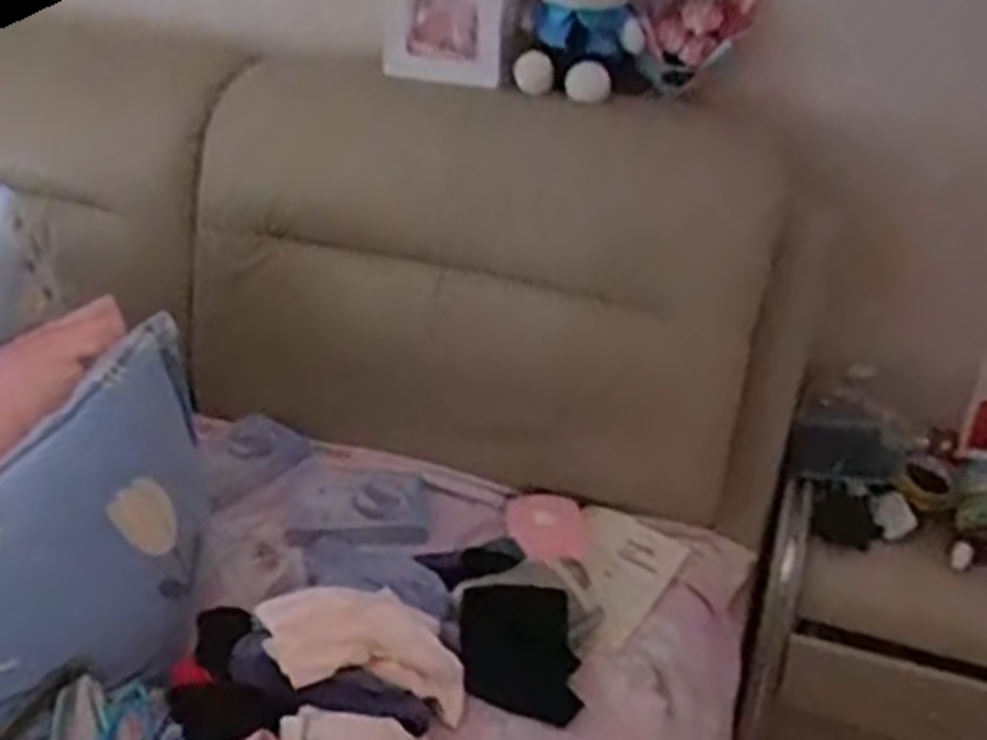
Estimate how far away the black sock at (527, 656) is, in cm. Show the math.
Opposite edges: (519, 585), (520, 716)
True size ≈ 16.5 cm
Apparent size = sqrt((520 - 519)^2 + (716 - 585)^2) = 131 px
Focal length ≈ 1030 px
Depth = focal length * true size / apparent size = 1030 * 16.5 / 131 = 129.7 cm
